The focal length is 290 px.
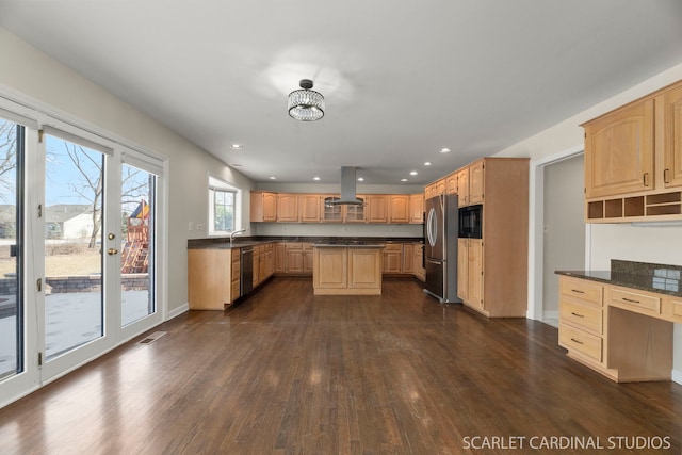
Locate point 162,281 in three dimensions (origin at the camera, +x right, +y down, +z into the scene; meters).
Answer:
(-2.28, 0.69, 3.74)

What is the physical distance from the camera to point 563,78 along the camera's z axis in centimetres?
248

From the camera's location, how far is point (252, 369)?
2477 mm

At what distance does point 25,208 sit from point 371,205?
652cm

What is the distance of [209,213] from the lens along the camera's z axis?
18.0 feet

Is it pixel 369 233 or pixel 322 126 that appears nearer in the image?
pixel 322 126

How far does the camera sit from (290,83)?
257cm

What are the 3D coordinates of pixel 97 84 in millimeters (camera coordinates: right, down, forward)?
(-2197, -1288, 2646)

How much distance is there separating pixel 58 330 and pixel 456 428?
9.99 feet

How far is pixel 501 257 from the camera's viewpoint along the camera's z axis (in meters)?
4.05

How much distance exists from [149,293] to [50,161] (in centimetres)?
187

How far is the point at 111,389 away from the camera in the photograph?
2.14 meters

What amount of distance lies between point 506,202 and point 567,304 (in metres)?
1.73

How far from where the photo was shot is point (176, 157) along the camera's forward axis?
13.2ft

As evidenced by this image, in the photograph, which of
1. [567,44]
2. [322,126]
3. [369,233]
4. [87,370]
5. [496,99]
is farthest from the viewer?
[369,233]

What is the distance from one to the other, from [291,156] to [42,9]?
139 inches

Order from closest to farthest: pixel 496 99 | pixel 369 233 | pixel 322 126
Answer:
pixel 496 99
pixel 322 126
pixel 369 233

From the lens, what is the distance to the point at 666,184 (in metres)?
2.07

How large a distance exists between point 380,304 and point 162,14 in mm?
4311

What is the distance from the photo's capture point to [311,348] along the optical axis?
9.58 feet

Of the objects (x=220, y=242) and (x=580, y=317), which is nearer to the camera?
(x=580, y=317)

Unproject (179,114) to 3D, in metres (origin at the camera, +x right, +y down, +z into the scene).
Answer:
(-1.83, -1.28, 3.32)

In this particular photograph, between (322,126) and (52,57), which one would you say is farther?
(322,126)
